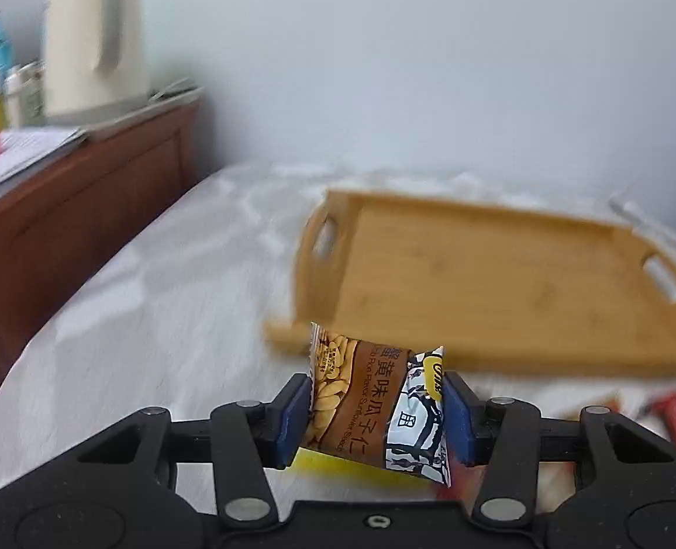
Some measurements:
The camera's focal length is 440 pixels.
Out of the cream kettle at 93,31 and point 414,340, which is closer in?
Looks like point 414,340.
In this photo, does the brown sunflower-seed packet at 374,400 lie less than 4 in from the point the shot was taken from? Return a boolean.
False
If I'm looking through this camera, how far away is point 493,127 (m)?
Its depth is about 0.669 m.
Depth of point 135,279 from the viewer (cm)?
Its depth is about 39.9 cm.
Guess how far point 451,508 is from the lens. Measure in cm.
6.0 cm or so.
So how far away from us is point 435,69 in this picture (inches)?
It's 25.1 in away.
